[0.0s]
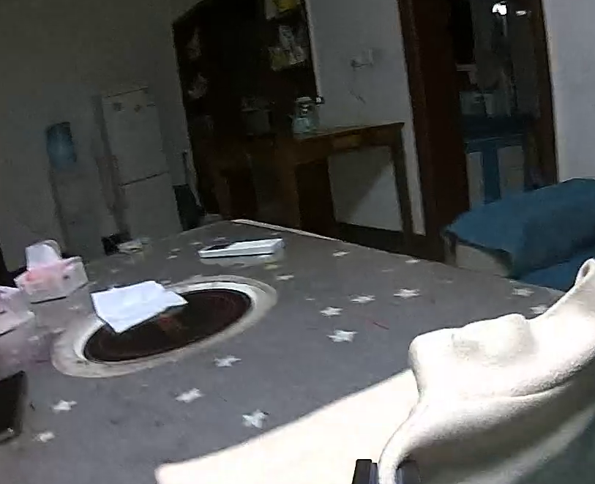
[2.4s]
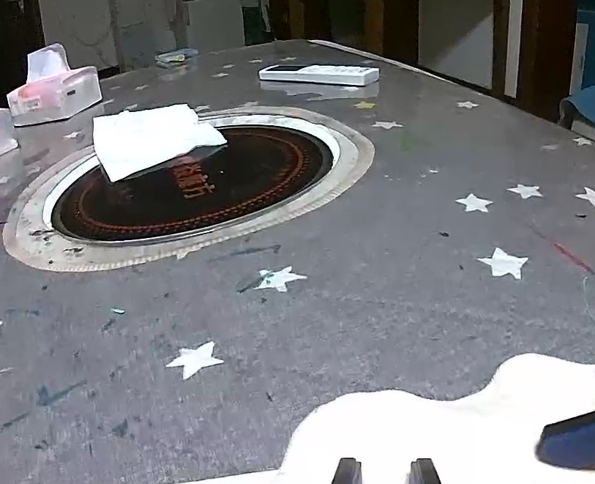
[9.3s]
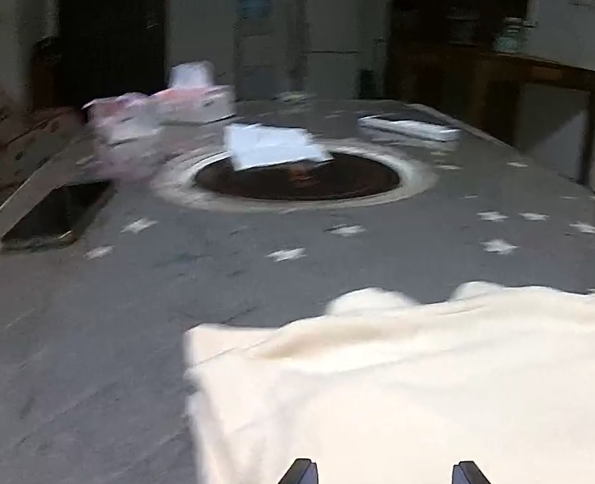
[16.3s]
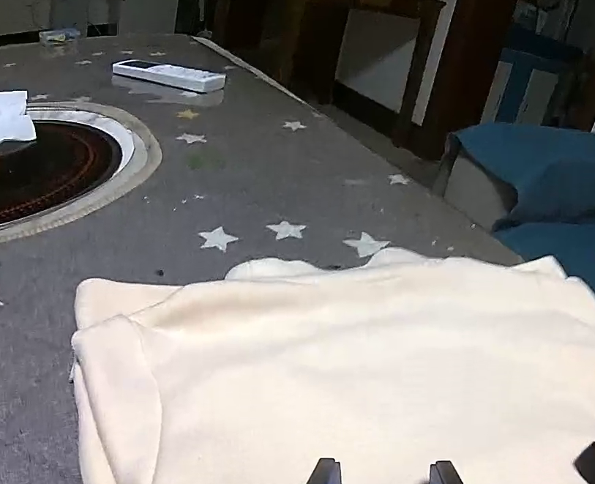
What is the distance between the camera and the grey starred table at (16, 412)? I'd say 0.6 feet.
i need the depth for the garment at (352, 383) Roughly 0.7 feet from the viewpoint.
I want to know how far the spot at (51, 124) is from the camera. Close to 1.6 feet.
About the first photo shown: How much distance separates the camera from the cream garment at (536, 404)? Roughly 0.5 feet from the viewpoint.
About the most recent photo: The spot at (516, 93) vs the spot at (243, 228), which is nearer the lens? Closer: the spot at (243, 228)
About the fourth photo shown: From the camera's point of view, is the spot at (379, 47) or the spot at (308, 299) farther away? My answer is the spot at (379, 47).
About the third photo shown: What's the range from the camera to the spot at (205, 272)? Depth: 1.2 feet.
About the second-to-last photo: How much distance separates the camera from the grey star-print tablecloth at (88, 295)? Approximately 1.1 feet.
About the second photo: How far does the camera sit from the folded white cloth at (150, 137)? Its depth is about 1.8 feet.
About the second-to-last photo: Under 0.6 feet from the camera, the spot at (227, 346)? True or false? false
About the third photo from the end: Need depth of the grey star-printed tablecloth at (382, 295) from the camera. The grey star-printed tablecloth at (382, 295) sits about 0.9 feet away.
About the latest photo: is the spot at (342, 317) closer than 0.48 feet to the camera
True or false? false
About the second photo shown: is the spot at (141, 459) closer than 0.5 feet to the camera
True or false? false
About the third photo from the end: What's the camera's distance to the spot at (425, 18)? Roughly 9.6 feet.
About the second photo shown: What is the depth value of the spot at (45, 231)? Around 1.3 feet.
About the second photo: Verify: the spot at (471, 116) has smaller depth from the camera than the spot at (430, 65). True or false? true
